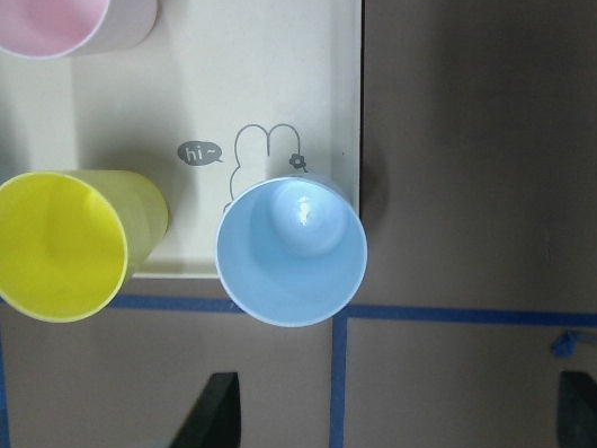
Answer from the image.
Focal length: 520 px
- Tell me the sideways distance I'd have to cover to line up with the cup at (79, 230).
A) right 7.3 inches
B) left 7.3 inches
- B
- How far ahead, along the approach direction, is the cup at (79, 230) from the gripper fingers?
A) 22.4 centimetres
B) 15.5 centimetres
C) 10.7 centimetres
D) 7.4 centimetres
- B
